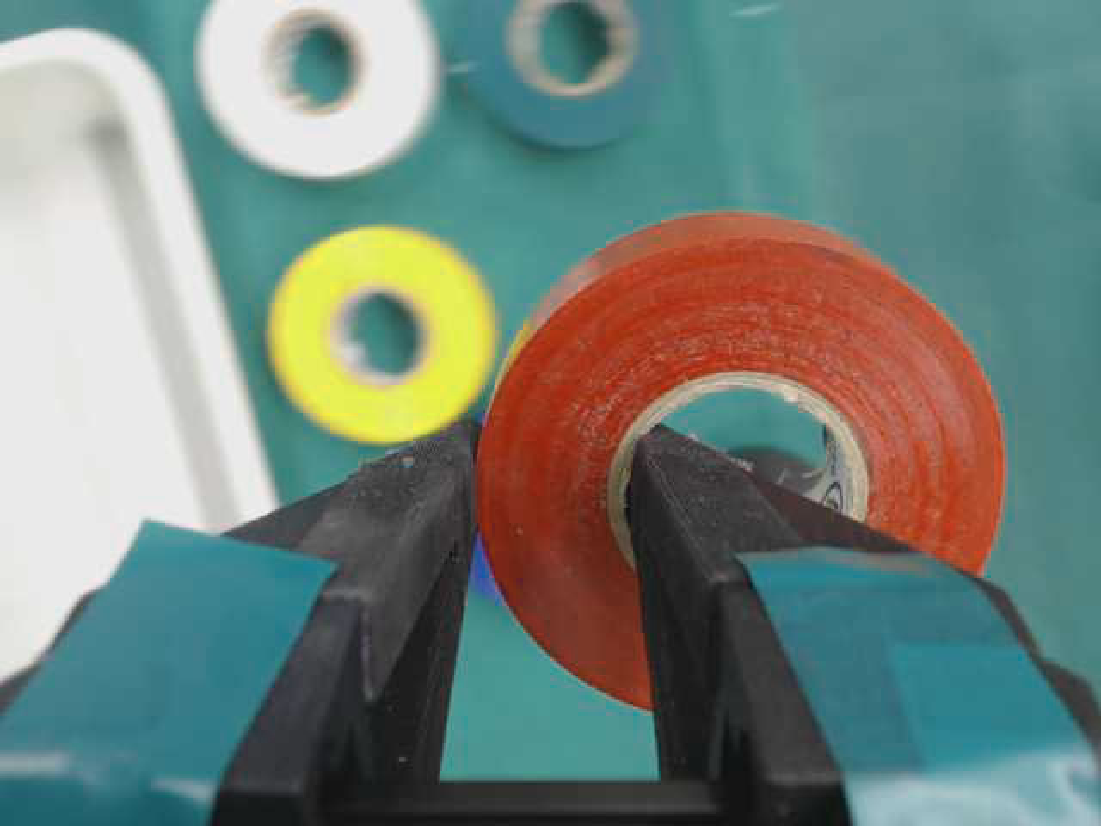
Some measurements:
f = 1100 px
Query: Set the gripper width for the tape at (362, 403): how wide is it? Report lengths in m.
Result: 0.081 meters.
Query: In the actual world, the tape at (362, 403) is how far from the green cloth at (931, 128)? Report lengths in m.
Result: 0.226 meters.
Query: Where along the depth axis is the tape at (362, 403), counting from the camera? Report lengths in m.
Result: 0.390 meters.
